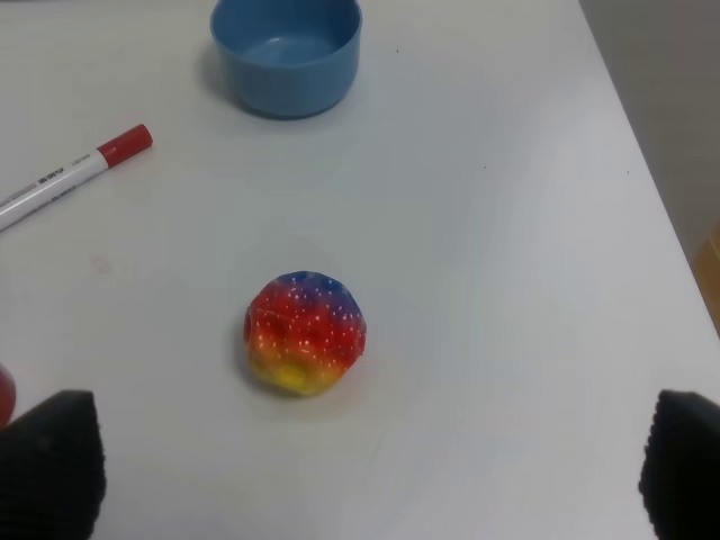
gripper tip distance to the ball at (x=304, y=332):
24.1 centimeters
